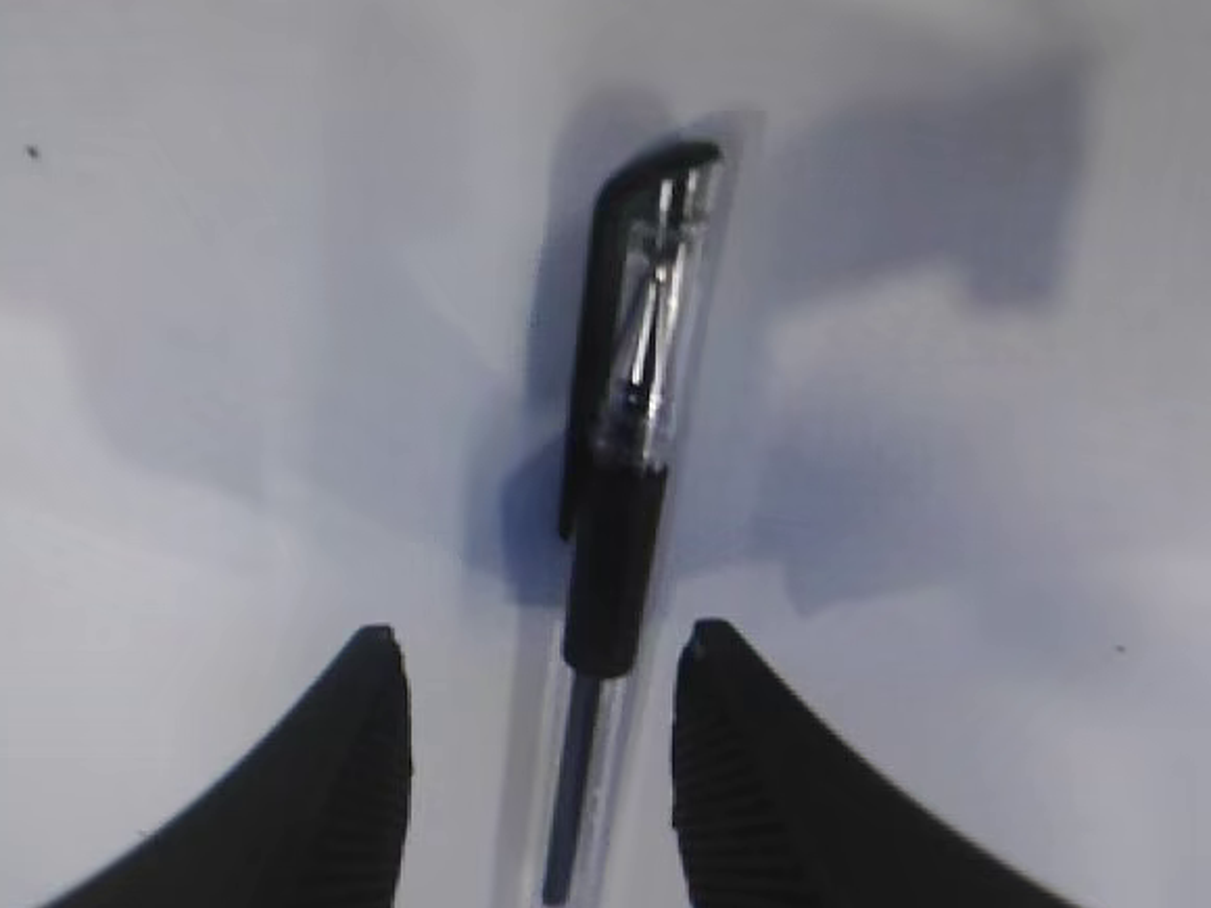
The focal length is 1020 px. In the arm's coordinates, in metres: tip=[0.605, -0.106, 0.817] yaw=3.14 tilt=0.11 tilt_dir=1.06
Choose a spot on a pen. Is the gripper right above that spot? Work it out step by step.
Pen: pixel (652, 211)
Where the gripper would land: (542, 554)
Error right in the picture ~ 0.012 m
Error up in the picture ~ 0.048 m
Picture right, in the arm's axes = (cos(yaw), sin(yaw)) = (cos(3.14), sin(3.14)) = (-1.000, 0.002)
Picture up, in the arm's axes = (-sin(yaw), cos(yaw)) = (-0.002, -1.000)
Move = error right * picture right + error up * picture up = 0.012 * (-1.000, 0.002) + 0.048 * (-0.002, -1.000) = (-0.012, -0.048) m
New position = tip + move = (0.605, -0.106) + (-0.012, -0.048) = (0.593, -0.154) m
Length of the move = sqrt((-0.012)**2 + (-0.048)**2) = 0.049 m
Lined up (within 0.02 m)? 0.049 >= 0.02, so no
